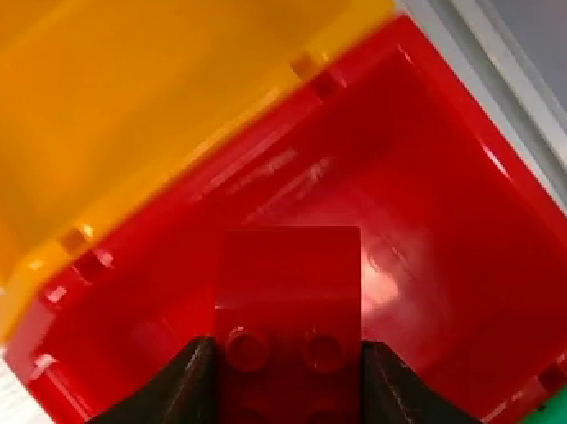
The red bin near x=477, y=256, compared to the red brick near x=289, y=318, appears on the right side in the image.
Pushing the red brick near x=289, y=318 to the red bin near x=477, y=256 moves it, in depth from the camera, farther
